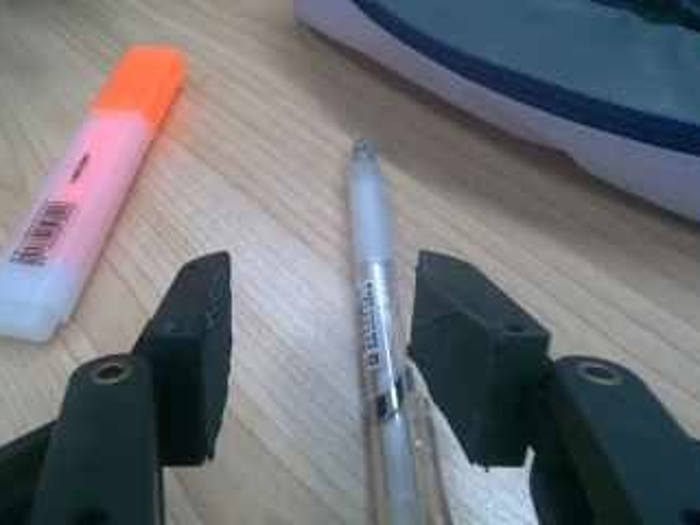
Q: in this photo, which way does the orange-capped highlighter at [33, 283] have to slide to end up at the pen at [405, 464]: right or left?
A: right
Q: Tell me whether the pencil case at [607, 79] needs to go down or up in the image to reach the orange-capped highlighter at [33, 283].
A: down
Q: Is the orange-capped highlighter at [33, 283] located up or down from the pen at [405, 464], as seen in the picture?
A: up
